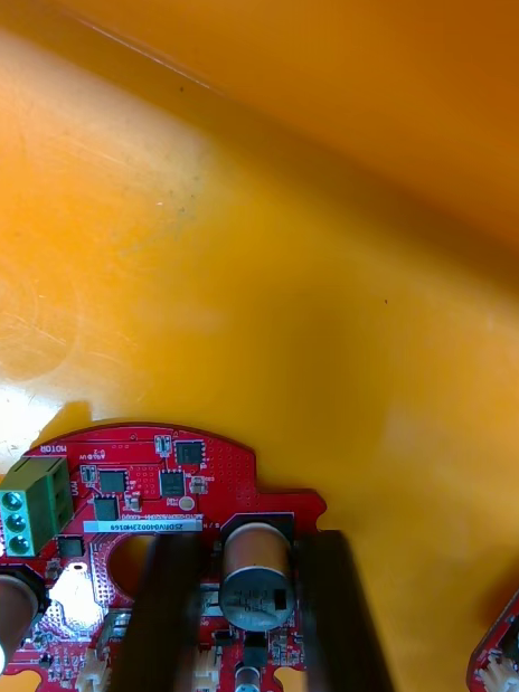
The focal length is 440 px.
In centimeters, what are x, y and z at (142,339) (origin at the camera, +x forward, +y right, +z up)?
(9.3, -2.5, 0.1)

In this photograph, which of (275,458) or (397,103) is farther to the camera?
(275,458)

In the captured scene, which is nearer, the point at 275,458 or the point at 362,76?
the point at 362,76

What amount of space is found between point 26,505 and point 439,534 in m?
0.098

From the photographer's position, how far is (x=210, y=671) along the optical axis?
106mm

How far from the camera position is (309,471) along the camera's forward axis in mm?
106

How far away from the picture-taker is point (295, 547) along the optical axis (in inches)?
4.10

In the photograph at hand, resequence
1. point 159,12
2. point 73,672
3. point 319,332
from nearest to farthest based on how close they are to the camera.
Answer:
point 159,12 → point 319,332 → point 73,672

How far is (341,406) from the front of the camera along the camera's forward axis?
9.9 cm

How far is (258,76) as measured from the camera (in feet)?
0.250

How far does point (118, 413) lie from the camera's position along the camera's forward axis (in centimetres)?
9.9

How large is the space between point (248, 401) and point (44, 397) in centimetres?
4.6

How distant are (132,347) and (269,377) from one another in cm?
3.0

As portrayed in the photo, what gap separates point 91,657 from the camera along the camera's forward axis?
109 millimetres

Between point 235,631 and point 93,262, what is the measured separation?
0.095 m

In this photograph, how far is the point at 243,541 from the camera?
0.318 ft

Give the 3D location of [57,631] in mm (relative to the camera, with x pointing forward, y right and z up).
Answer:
(110, -51, -72)

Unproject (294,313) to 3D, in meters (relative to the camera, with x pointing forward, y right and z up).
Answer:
(0.091, 0.007, 0.007)

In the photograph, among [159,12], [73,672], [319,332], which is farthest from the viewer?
[73,672]

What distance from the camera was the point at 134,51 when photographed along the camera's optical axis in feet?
0.242

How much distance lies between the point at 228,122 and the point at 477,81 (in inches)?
1.77

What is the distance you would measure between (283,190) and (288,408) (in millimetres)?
47
